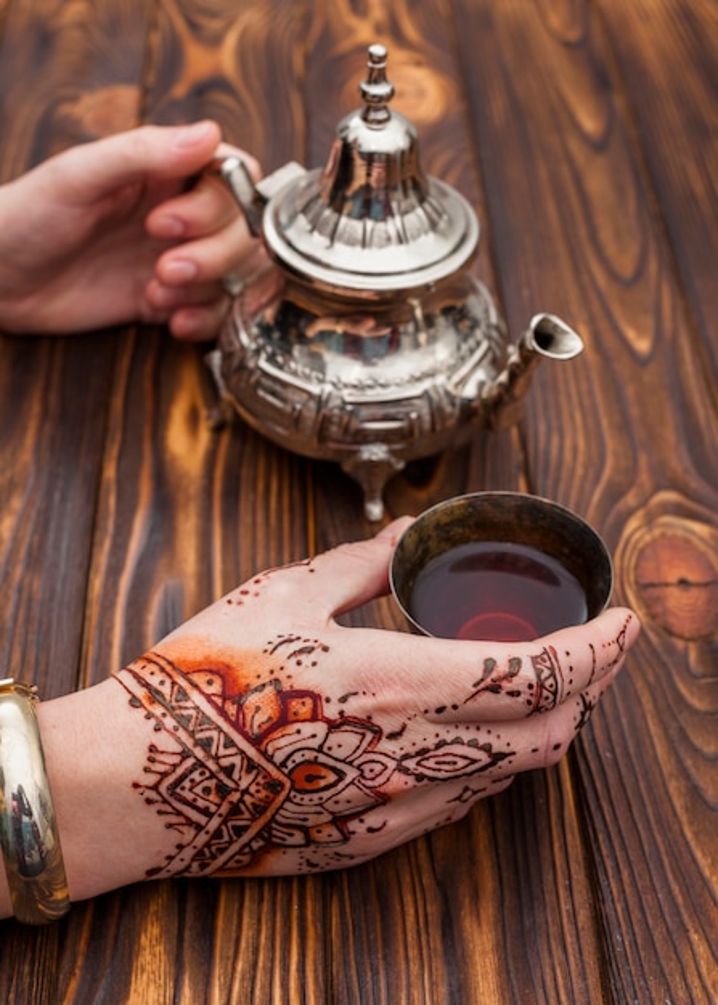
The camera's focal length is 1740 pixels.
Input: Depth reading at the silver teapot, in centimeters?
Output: 63.1cm.
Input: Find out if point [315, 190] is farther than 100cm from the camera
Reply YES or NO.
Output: NO.
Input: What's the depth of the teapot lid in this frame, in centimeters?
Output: 62.8cm.
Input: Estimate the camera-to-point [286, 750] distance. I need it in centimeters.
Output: 54.1cm.
